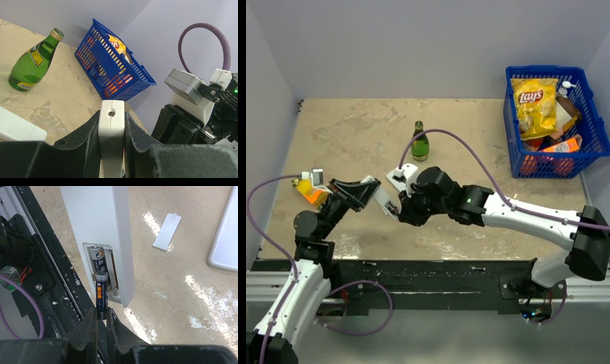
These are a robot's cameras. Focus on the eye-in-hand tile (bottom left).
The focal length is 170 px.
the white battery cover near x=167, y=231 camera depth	28.7 centimeters
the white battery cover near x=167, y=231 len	6.4 centimeters
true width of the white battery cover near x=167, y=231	2.5 centimeters
